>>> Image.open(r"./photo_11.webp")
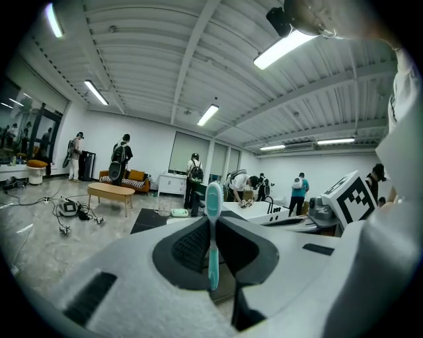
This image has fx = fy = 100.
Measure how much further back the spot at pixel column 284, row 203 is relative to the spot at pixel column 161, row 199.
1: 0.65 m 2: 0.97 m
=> 2
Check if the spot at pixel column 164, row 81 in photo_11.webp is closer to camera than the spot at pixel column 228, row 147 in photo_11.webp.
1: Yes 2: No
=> 1
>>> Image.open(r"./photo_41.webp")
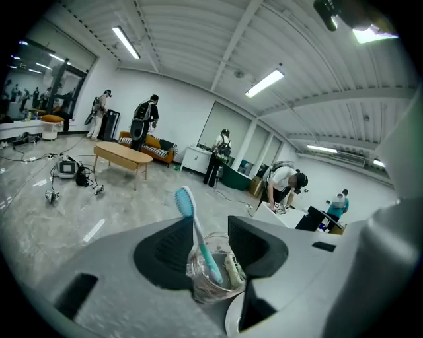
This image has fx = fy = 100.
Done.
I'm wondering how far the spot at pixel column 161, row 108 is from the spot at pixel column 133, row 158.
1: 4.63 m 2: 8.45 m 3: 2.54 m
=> 3
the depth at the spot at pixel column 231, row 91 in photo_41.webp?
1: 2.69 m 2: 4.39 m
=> 1
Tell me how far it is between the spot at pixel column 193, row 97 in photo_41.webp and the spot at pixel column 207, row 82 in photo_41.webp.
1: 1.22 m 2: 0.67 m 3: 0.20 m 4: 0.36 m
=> 2
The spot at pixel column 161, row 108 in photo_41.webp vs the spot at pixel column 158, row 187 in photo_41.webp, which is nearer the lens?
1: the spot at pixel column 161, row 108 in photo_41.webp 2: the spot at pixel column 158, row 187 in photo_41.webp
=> 2
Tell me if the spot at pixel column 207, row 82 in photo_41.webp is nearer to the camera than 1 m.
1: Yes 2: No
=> 2
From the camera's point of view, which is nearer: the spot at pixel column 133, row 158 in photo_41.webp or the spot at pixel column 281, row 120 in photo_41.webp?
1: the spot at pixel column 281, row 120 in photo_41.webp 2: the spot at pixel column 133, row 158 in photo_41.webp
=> 2
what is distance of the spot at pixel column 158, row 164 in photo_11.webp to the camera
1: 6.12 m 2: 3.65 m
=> 2
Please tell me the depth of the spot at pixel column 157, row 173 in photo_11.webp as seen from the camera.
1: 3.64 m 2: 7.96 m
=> 1
